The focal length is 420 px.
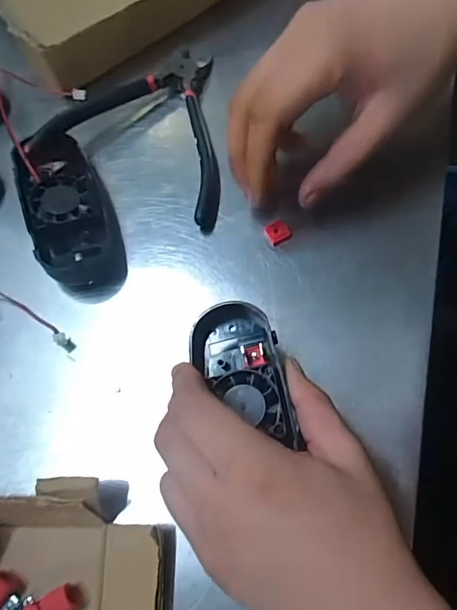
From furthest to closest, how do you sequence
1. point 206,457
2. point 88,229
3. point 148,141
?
point 148,141 > point 88,229 > point 206,457

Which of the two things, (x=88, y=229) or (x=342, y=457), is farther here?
(x=88, y=229)

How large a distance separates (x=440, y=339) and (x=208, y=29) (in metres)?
0.442

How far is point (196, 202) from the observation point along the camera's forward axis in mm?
306

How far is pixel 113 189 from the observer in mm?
325

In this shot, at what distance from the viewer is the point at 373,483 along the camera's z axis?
0.171 m

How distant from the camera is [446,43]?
242 mm

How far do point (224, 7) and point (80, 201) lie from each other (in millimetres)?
203

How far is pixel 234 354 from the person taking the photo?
23.5 cm

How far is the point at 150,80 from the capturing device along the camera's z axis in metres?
0.341

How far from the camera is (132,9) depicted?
34.9 centimetres

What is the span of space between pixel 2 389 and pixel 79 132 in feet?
0.632

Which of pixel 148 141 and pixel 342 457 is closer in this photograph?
pixel 342 457

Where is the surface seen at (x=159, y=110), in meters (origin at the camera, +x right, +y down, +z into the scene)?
(-0.046, -0.131, 0.346)

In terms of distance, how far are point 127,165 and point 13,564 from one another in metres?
0.268

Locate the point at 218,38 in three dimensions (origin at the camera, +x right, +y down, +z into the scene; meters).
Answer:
(-0.003, -0.194, 0.374)

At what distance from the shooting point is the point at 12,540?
22.7 cm

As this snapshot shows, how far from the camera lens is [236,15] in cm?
38.4

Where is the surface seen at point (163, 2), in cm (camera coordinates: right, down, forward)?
(-4.2, -20.5, 35.5)

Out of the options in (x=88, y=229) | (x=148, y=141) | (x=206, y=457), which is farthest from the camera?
(x=148, y=141)

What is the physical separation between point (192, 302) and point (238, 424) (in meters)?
0.133

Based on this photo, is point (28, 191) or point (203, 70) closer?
point (28, 191)

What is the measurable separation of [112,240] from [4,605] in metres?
0.221
